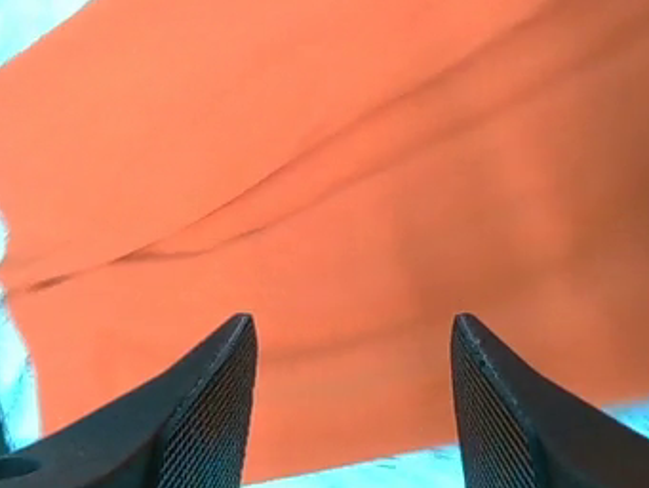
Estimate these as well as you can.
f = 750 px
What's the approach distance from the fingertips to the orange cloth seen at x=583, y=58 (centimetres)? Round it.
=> 10 cm
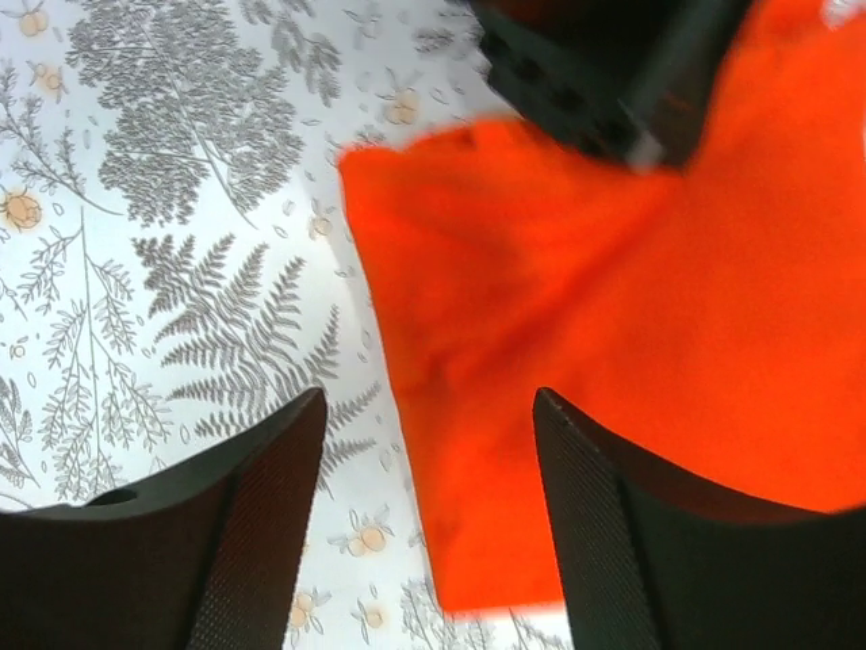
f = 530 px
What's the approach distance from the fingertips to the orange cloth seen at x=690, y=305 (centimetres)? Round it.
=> 7 cm
